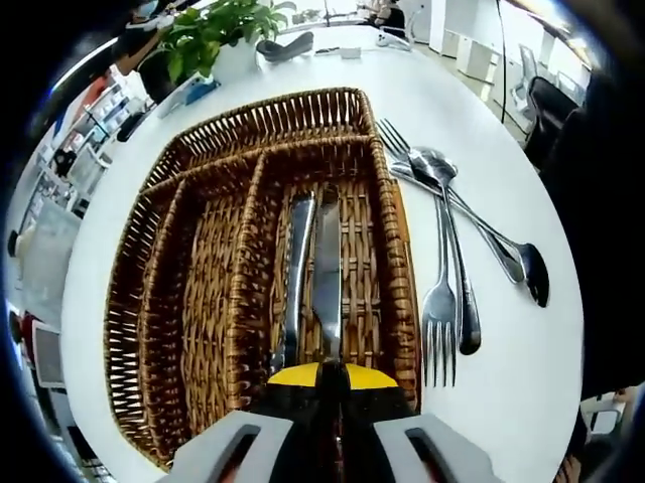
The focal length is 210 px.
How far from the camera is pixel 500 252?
13.8cm

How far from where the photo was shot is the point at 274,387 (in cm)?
7.7

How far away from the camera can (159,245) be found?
12.5 centimetres

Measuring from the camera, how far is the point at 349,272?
14.2 centimetres

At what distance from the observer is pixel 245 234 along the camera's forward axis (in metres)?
0.116

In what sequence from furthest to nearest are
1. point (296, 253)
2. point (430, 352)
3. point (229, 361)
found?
point (296, 253) > point (430, 352) > point (229, 361)

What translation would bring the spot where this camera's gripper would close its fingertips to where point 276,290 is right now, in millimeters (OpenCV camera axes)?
(-37, -30, 17)

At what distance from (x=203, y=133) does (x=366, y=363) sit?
0.303m

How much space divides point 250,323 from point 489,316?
6.50 inches

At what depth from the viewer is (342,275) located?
0.141 metres

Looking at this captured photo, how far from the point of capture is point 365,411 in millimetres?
63

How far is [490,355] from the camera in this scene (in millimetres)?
113

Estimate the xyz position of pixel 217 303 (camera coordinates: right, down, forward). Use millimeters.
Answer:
(-90, 33, 143)

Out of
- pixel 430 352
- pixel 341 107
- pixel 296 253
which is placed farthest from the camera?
pixel 341 107

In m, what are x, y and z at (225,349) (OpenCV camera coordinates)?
(-0.080, 0.065, 0.131)

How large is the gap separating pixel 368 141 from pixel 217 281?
155 mm

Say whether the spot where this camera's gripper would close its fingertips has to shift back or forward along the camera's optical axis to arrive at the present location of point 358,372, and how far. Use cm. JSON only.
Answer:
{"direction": "back", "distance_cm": 3.2}

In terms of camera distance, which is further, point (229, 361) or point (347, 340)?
point (347, 340)

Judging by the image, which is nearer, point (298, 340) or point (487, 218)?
point (298, 340)

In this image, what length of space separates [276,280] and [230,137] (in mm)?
200

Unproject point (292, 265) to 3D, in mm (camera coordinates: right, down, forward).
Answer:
(-29, 3, 146)

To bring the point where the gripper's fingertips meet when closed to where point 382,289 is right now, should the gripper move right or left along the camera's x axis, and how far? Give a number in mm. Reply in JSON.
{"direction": "right", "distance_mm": 33}

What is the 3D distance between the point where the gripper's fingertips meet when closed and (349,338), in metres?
0.012

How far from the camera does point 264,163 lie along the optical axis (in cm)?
13.9

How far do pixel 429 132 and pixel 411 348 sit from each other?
236 mm

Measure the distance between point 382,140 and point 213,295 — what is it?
0.720ft

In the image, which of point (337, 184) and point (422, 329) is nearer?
point (422, 329)
